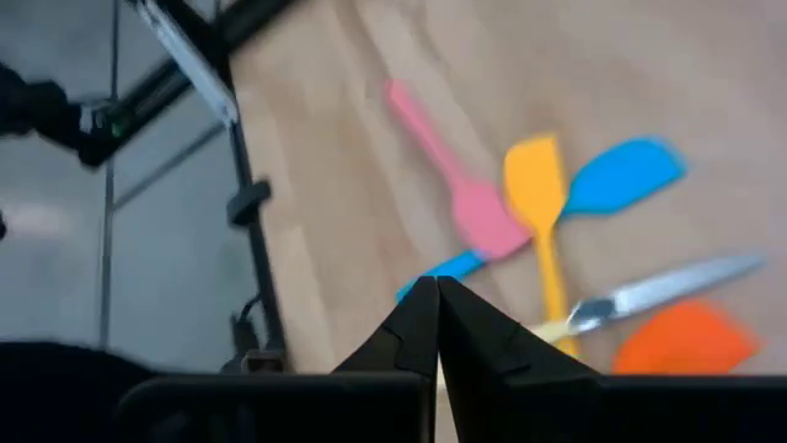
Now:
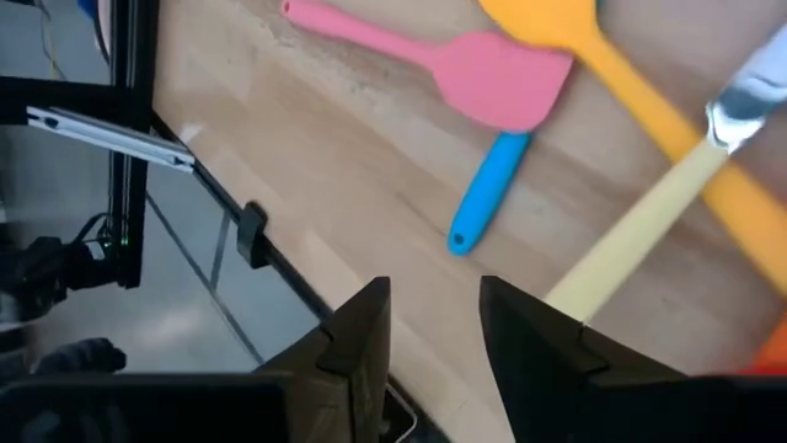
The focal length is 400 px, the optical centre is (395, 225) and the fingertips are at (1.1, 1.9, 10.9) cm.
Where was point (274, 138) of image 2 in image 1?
[317, 150]
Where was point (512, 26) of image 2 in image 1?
[512, 198]
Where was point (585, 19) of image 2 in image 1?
[549, 221]
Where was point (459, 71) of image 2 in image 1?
[469, 201]
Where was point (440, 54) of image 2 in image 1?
[466, 186]
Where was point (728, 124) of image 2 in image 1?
[581, 316]
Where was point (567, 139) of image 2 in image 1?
[503, 276]
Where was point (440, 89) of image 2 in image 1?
[452, 202]
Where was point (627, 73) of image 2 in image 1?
[552, 262]
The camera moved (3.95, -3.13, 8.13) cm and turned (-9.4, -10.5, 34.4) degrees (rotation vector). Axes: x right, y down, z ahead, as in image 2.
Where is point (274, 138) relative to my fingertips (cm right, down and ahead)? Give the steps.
Match in image 1: (317, 150)
Lens distortion: small
With the camera's turn undone = (317, 150) rotated by (9.4, 10.5, -34.4) degrees = (338, 124)
Shift in x = 338 - 274 = 64 px
Pixels from centre = 338 - 395 = -57 px
Depth = (focal length * move right - pixels from centre * move ahead) / shift = (400 * 3.95 - (-57) * 8.13) / 64 = (1580 - (-463.41)) / 64 = 2043.41 / 64 = 31.9 cm
Right of the camera = (x - centre x) * depth / focal length = (274 - 395) * 31.9 / 400 = -9.6 cm
Down from the camera = (y - centre y) * depth / focal length = (138 - 225) * 31.9 / 400 = -6.9 cm
From the fingertips = (right, down, depth) - fingertips = (-9.6, -6.9, 31.9) - (1.1, 1.9, 10.9) = (-10.7, -8.8, 21.0) cm
Would the fingertips close on that exact spot? no
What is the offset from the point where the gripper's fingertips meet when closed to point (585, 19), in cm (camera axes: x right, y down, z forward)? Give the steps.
Match in image 1: (549, 221)
Lens distortion: small, but the parallax is too slight for a reliable depth
Depth by eye: about 15.9 cm
Right of the camera = (x - centre x) * depth / focal length = (585 - 395) * 15.9 / 400 = 7.6 cm
Down from the camera = (y - centre y) * depth / focal length = (19 - 225) * 15.9 / 400 = -8.2 cm
From the fingertips = (right, down, depth) - fingertips = (7.6, -8.2, 15.9) - (1.1, 1.9, 10.9) = (6.5, -10.1, 5.0) cm
Would the fingertips close on that exact spot? no
